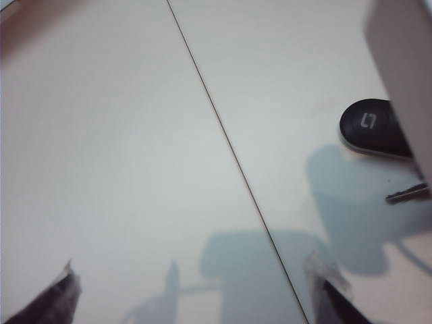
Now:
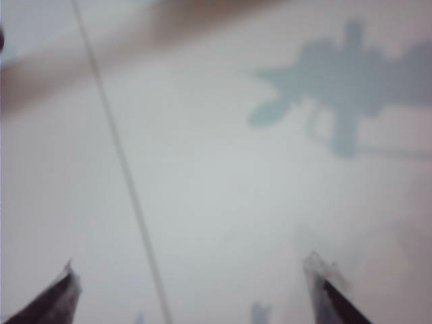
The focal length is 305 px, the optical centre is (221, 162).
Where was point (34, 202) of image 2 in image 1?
[102, 99]
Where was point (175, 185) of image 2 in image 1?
[246, 66]
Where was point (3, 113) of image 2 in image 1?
[62, 15]
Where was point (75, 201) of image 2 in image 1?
[140, 95]
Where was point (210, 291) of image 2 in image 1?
[294, 179]
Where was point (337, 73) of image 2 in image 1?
out of view
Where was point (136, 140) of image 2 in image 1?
[197, 20]
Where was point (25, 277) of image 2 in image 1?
[103, 171]
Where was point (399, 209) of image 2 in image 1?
out of view
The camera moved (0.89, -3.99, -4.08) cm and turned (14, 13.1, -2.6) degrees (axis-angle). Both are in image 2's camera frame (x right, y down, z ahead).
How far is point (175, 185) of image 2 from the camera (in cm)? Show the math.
Same point in image 1: (246, 66)
Lens distortion: small
Corrected for the turn = (246, 66) rotated by (-14, -13.1, 2.6) degrees = (179, 143)
Shift in y = 143 - 185 = -42 px
Pixels from centre = 143 - 162 = -19 px
Depth = (focal length × move down - pixels from centre × move ahead) / shift = (305 × (-3.99) - (-19) × (-4.08)) / (-42) = (-1216.95 - 77.52) / (-42) = -1294.47 / (-42) = 30.8 cm
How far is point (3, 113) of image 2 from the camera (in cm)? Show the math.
Same point in image 1: (62, 15)
Lens distortion: small
Corrected for the turn = (62, 15) rotated by (-14, -13.1, 2.6) degrees = (-13, 75)
Shift in y = 75 - 113 = -38 px
Pixels from centre = 75 - 162 = -87 px
Depth = (focal length × move down - pixels from centre × move ahead) / shift = (305 × (-3.99) - (-87) × (-4.08)) / (-38) = (-1216.95 - 354.96) / (-38) = -1571.91 / (-38) = 41.4 cm
